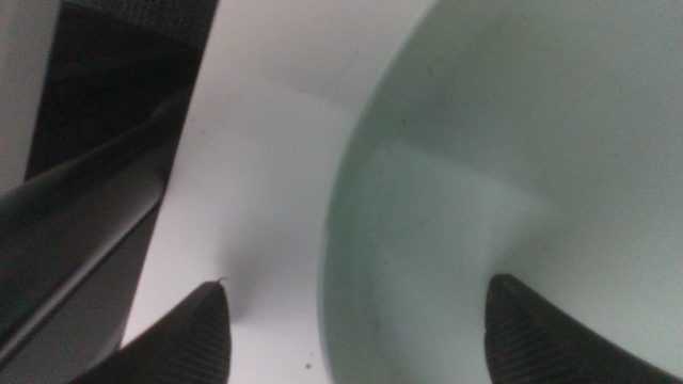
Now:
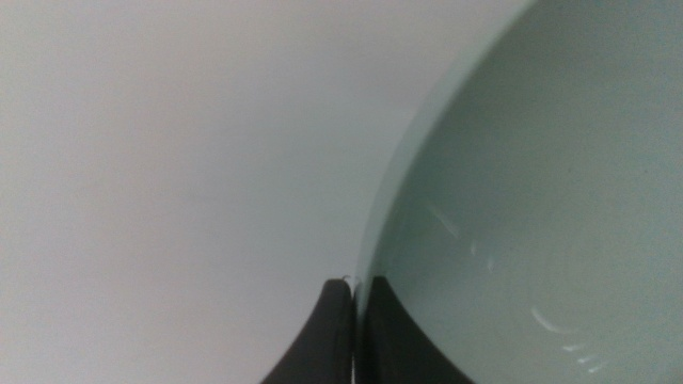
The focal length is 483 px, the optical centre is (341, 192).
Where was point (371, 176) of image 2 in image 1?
out of view
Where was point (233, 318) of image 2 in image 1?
out of view
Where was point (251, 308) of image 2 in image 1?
out of view
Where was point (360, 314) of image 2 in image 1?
on the gripper
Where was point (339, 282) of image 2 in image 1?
on the gripper
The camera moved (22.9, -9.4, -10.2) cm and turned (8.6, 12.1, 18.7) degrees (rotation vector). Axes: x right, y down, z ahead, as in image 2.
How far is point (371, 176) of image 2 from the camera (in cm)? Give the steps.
Match in image 1: out of view, so can't triangulate
Depth ≈ 29.1 cm
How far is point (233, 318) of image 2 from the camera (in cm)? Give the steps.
Match in image 1: out of view, so can't triangulate
Depth ≈ 27.4 cm
